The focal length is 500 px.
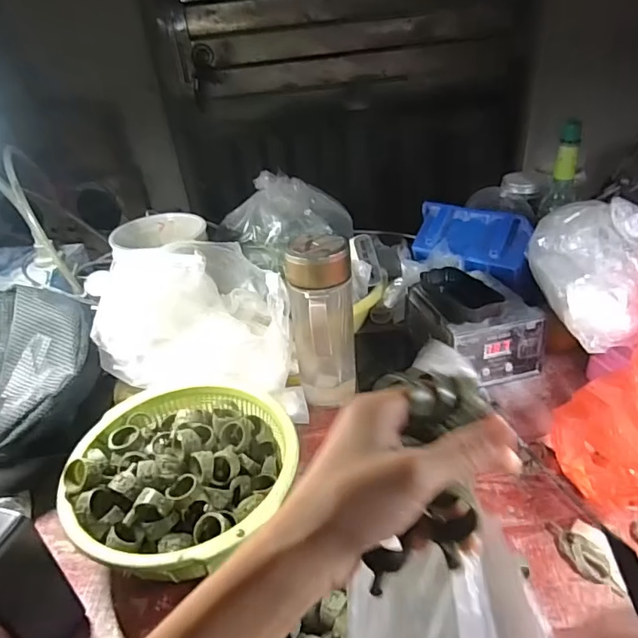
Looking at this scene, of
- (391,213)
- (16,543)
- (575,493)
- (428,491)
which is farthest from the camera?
(391,213)

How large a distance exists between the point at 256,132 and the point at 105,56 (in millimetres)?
368

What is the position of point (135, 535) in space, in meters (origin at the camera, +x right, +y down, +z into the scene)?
(-0.142, 0.167, 0.388)

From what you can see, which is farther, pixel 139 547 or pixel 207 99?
pixel 207 99

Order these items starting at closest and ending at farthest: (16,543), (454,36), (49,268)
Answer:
(16,543) < (49,268) < (454,36)

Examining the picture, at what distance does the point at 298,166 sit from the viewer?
130.9 centimetres

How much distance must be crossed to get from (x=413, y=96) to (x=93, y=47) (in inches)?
28.72

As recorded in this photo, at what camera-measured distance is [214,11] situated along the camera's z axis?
111.4cm

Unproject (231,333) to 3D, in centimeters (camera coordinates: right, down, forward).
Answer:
(-9.3, 1.6, 53.0)

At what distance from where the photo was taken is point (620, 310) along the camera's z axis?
0.49m

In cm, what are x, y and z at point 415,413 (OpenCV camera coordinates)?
(4.9, 4.8, 25.5)

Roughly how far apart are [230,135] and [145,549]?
41.99 inches

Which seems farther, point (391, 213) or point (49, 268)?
point (391, 213)

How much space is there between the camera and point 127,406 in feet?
1.65

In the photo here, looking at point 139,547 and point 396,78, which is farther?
point 396,78

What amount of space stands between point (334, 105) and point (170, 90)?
1.283 ft

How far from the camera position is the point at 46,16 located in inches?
36.83

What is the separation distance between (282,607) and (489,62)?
1318 millimetres

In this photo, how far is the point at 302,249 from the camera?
49.7cm

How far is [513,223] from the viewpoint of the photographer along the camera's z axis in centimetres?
66.1

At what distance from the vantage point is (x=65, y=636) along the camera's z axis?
1.243 feet

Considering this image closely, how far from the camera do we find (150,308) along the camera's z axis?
562mm

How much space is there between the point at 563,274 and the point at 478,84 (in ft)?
2.94
